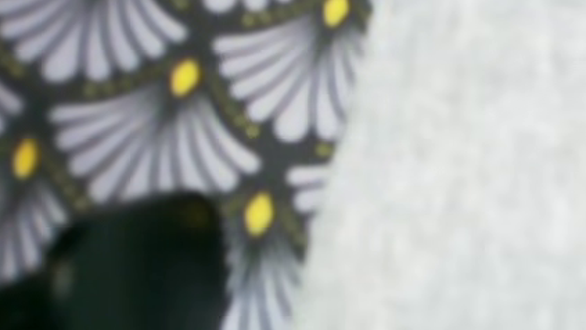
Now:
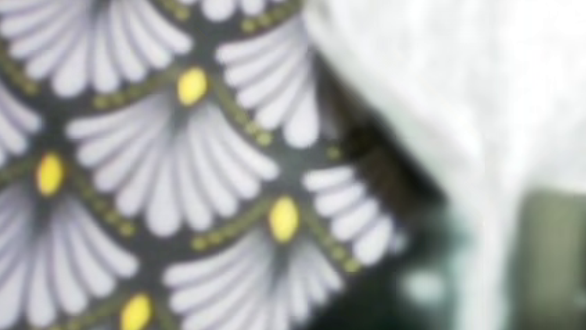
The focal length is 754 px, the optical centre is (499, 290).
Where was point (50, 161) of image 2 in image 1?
[28, 145]
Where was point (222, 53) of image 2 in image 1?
[218, 44]
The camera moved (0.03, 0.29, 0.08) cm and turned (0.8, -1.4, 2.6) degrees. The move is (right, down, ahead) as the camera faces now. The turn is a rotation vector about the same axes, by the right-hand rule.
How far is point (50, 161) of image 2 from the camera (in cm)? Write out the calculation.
Same point in image 1: (28, 145)
Lens distortion: small
Without the rotation = (28, 145) rotated by (-0.8, 1.4, -2.6) degrees = (49, 179)
Parallax in y = 179 - 161 = 18 px
Pixels from centre = 179 - 290 = -111 px
Depth = (focal length * move down - pixels from centre * move ahead) / parallax = (754 * 0.29 - (-111) * 0.08) / 18 = (218.66 - (-8.88)) / 18 = 227.54 / 18 = 12.6 cm
